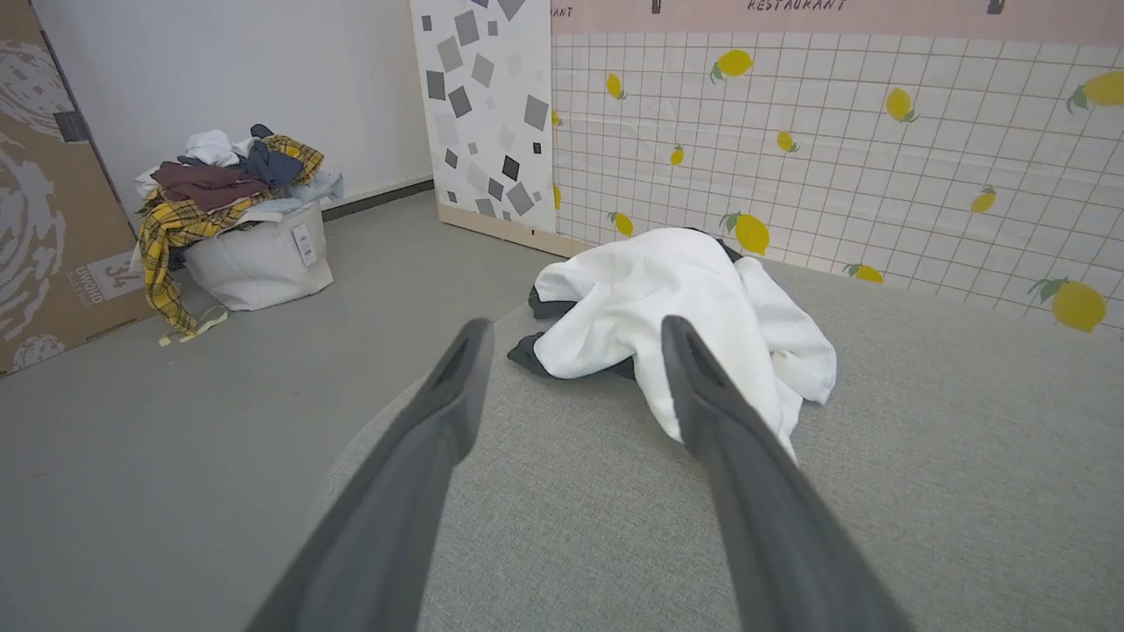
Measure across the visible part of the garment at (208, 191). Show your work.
Real size ≈ 10.2 cm
Edge pixels: (206, 211), (211, 167)
Size in pixels = √((211 - 206)² + (211 - 167)²) = 44 px
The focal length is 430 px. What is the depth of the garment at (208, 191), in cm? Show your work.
Distance from the camera = focal length · real size / size in pixels = 430 · 10.2 / 44 = 99.7 cm
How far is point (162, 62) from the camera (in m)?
1.195
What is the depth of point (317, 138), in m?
1.605
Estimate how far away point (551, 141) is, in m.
1.211
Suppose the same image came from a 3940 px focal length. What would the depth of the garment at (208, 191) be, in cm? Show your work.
Distance from the camera = focal length · real size / size in pixels = 3940 · 10.2 / 44 = 913.4 cm
